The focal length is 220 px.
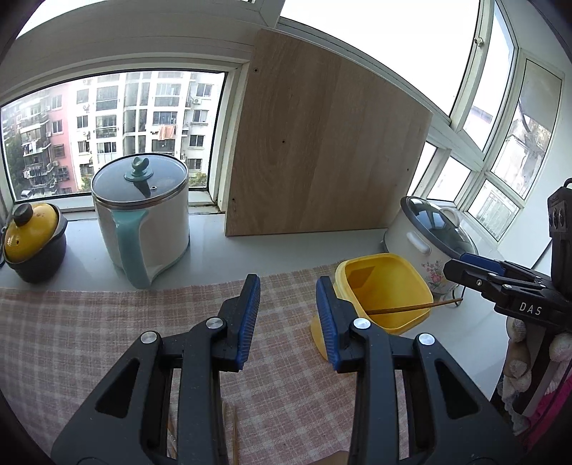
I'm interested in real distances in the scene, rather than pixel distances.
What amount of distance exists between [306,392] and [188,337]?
26.6cm

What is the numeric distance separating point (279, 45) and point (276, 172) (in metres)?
0.245

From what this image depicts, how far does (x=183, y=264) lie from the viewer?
14.09 inches

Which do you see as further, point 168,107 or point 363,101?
point 363,101

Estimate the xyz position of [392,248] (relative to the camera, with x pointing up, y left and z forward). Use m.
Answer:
(-0.054, -0.260, 0.498)

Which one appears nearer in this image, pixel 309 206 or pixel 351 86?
pixel 351 86

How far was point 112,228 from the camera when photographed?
0.233m

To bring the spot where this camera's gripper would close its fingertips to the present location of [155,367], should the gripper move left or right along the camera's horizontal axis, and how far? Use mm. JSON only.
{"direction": "left", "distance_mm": 43}

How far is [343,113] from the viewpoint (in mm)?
402

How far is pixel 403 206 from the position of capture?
48.3 centimetres

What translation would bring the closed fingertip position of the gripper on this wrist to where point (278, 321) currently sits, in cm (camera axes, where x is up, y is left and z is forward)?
(-11.6, 1.3, 19.7)

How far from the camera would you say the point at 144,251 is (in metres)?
0.262

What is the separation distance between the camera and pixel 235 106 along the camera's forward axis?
0.359 m

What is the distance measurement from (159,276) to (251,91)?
34.8cm

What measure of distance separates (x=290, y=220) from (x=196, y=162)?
0.851ft

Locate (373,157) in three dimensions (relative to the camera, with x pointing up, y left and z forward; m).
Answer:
(0.170, -0.211, 0.495)

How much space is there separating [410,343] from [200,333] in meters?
0.081

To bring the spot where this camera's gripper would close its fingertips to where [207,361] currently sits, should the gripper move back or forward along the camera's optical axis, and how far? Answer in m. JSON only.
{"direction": "back", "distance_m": 0.074}

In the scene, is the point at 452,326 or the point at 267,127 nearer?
the point at 267,127

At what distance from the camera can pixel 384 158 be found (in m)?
0.512

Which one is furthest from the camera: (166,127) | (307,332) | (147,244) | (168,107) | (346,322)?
(166,127)

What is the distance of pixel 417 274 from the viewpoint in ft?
0.932

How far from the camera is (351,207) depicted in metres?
0.555

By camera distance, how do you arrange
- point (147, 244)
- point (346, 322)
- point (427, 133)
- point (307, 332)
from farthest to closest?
point (427, 133), point (307, 332), point (147, 244), point (346, 322)

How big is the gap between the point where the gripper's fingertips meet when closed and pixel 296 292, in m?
0.264

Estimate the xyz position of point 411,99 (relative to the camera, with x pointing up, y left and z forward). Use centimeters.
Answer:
(33.5, -32.9, 44.4)

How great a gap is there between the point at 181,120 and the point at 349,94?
35.4 centimetres
